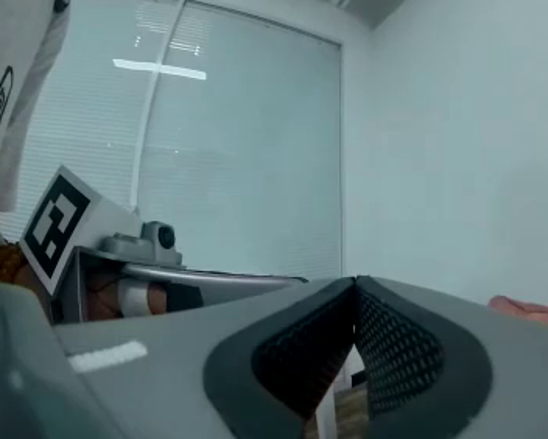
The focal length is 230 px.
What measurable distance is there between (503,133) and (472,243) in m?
0.534

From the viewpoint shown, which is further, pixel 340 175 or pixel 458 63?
pixel 340 175

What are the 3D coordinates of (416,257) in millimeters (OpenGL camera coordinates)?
(784, -254, -1188)

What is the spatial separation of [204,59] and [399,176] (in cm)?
137.6

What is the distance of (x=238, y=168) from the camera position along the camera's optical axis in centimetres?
130.8

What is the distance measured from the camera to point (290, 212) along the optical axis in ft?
4.549

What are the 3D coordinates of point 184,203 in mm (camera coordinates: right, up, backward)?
(-460, 72, -1261)

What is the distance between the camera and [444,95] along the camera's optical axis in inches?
34.60

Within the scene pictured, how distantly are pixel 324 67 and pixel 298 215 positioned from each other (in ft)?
3.347

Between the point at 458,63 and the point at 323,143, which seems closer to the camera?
the point at 458,63

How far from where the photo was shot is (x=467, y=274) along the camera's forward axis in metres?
0.860

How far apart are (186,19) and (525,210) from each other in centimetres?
204.4

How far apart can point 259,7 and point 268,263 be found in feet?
5.414

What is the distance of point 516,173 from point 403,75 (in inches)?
38.42

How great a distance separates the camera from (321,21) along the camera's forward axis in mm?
1335

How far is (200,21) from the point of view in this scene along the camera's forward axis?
1176 mm

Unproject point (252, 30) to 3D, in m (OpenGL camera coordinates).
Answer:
(-0.221, 1.168, -1.246)

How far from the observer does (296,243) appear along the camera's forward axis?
140.7cm

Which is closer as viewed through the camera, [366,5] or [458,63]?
[458,63]

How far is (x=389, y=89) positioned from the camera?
129.7 centimetres

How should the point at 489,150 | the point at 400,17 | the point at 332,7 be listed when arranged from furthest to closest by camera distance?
the point at 332,7
the point at 400,17
the point at 489,150

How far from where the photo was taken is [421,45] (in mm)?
972

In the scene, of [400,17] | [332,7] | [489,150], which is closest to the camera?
[489,150]
